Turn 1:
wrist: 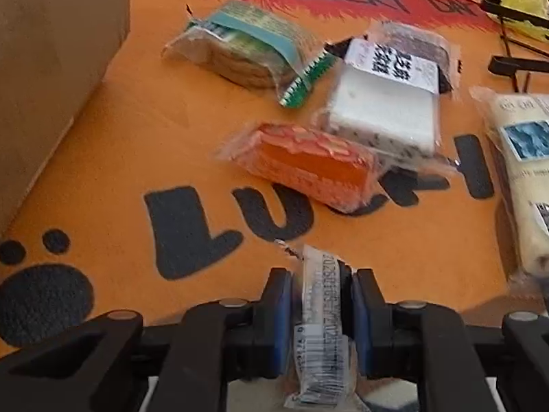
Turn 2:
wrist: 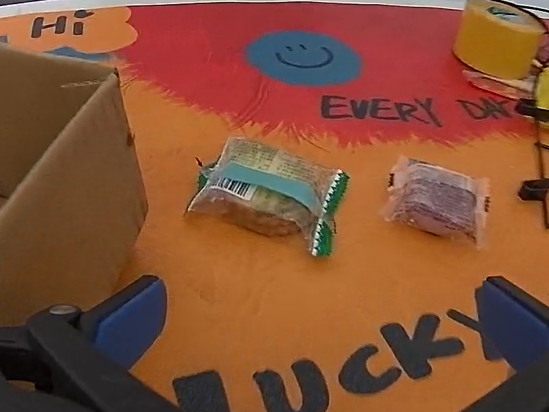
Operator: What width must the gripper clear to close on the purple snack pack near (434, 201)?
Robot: 38 millimetres
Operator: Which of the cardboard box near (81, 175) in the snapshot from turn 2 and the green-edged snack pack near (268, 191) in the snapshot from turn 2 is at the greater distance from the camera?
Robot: The green-edged snack pack
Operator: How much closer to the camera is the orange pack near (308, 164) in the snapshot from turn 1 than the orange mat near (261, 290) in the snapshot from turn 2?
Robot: 41 millimetres
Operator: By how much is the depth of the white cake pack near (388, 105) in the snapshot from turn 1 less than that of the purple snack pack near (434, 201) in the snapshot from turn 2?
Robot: 45 millimetres
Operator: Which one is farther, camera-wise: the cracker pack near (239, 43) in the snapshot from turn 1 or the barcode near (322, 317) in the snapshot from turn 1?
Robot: The cracker pack
